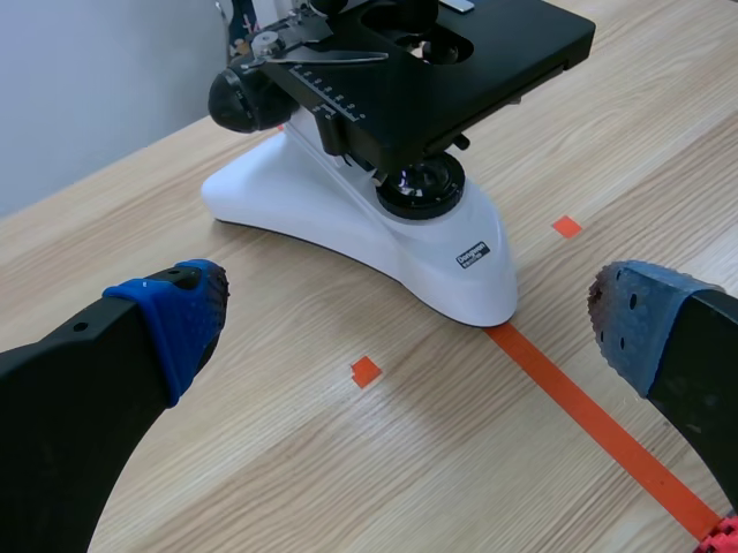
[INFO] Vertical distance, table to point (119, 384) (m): 0.241
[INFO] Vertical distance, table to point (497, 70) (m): 0.184
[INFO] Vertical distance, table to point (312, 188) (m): 0.062
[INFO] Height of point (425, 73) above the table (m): 0.184
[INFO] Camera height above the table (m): 0.311
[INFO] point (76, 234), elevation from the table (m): 0.000
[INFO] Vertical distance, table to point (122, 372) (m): 0.241
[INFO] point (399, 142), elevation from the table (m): 0.181
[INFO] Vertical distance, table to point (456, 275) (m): 0.053
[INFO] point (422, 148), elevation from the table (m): 0.173
